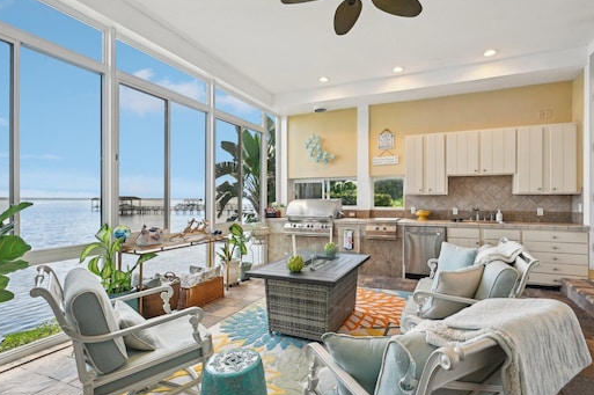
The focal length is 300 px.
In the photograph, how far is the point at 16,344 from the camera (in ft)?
8.63

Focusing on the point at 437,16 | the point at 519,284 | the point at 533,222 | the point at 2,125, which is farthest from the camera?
the point at 533,222

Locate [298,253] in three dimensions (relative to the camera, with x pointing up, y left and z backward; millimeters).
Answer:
(-605, -26, -3297)

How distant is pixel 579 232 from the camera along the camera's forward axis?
379 cm

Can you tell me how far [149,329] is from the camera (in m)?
2.07

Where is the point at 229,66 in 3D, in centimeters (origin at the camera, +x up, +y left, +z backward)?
(197, 99, -470)

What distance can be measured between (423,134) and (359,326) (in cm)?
346

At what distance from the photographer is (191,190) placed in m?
4.41

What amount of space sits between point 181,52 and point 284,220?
3.22m

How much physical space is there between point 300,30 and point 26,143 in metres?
2.91

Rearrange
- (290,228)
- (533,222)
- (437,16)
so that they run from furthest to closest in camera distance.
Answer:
(290,228) > (533,222) > (437,16)

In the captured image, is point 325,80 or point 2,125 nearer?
point 2,125

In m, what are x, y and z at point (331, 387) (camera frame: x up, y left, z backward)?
(-0.83, -0.16, -1.31)

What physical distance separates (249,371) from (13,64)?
3.07 meters

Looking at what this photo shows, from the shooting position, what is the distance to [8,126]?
2648 millimetres

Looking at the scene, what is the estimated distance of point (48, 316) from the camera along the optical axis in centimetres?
288

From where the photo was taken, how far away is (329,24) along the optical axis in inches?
137

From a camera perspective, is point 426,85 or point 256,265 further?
point 256,265

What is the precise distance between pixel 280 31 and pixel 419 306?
333 cm

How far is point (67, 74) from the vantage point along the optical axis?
3051 millimetres

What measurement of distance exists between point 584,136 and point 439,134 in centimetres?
185

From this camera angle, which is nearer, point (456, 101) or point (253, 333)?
point (253, 333)

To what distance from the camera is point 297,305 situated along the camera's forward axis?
107 inches
